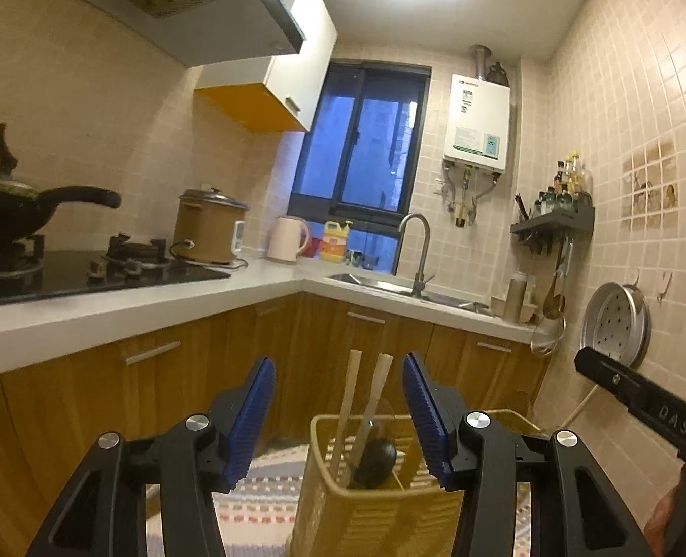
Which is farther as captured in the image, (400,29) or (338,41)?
(338,41)

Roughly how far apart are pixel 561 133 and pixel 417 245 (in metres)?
1.01

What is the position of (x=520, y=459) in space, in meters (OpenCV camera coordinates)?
(0.045, 0.046, 0.060)

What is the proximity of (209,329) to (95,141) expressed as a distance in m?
0.73

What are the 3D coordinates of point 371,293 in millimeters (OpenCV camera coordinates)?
(105, 57, 1142)

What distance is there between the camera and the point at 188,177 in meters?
1.18

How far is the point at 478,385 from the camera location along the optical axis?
106.9cm

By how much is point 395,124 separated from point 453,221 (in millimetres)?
695

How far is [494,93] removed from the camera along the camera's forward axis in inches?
53.75

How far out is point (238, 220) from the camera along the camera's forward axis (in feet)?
3.48

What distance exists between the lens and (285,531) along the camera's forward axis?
0.21m

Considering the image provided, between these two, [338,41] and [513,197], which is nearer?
[513,197]

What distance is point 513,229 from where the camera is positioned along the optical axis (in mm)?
1326

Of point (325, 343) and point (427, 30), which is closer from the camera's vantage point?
point (325, 343)

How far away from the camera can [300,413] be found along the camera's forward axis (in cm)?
123.6

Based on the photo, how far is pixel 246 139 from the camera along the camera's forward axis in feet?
5.00

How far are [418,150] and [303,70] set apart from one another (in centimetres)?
78.0
